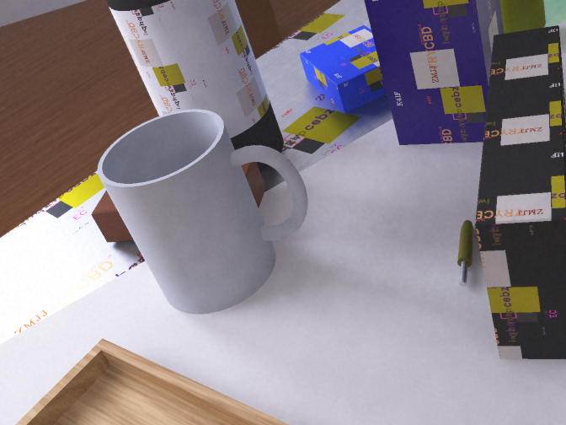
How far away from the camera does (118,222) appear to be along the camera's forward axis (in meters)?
0.550

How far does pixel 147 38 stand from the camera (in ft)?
1.689

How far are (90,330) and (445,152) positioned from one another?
28.1 centimetres

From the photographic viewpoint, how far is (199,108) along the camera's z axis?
54.4 centimetres

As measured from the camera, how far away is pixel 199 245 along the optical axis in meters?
0.434

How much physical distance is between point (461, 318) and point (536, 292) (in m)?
0.071

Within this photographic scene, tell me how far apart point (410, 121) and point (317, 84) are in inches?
5.91

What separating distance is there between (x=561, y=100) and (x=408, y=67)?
0.496 feet

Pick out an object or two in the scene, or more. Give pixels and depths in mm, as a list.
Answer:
- box [528,201]: 319 mm
- mug [197,208]: 422 mm
- plug [465,250]: 429 mm

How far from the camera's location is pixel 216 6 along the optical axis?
1.693 feet

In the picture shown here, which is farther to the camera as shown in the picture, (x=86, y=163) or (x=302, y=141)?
(x=86, y=163)

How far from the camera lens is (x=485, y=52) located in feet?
1.587

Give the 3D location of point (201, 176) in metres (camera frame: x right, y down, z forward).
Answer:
(-0.046, -0.020, 0.415)

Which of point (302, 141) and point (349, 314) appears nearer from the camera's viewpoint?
point (349, 314)

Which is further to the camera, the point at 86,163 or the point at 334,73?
the point at 86,163

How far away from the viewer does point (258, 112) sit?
570 millimetres

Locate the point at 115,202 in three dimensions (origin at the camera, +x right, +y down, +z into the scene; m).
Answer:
(-0.099, -0.006, 0.432)

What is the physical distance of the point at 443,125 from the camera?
0.526 metres
